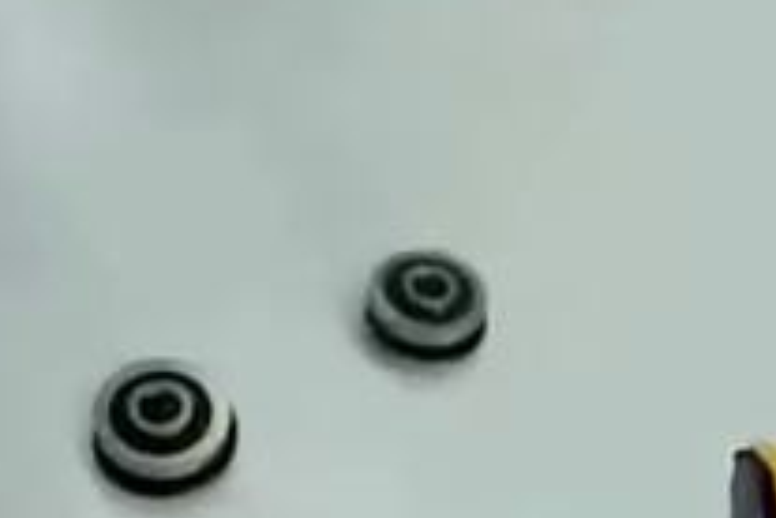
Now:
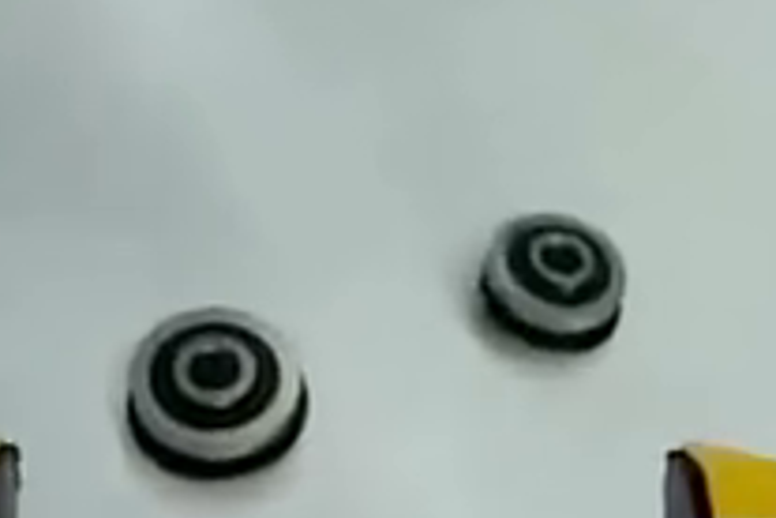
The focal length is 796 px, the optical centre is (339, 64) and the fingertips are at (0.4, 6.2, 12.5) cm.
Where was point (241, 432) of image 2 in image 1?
[186, 456]
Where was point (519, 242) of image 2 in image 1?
[393, 276]
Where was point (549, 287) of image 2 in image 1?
[422, 310]
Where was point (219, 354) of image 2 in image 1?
[162, 396]
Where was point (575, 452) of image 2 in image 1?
[462, 451]
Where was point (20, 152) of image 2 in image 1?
out of view
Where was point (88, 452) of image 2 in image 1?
[61, 481]
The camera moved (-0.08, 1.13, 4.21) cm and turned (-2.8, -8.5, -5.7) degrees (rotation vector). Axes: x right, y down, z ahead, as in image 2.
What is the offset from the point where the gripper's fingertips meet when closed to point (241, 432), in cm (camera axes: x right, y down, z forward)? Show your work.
In image 1: (186, 456)
Lens distortion: too large to triangulate
Estimated depth ≈ 16.7 cm
Right of the camera ≈ -2.2 cm
Down from the camera ≈ 8.4 cm
From the fingertips = (right, down, depth) - fingertips = (-2.2, 8.4, 16.7) - (0.4, 6.2, 12.5) = (-2.6, 2.2, 4.2) cm
Between the fingers? no
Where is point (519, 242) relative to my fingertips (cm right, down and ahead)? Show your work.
In image 1: (393, 276)
Lens distortion: too large to triangulate
Estimated depth ≈ 22.1 cm
Right of the camera ≈ 5.2 cm
Down from the camera ≈ 5.1 cm
From the fingertips = (right, down, depth) - fingertips = (5.2, 5.1, 22.1) - (0.4, 6.2, 12.5) = (4.8, -1.1, 9.6) cm
Between the fingers? no
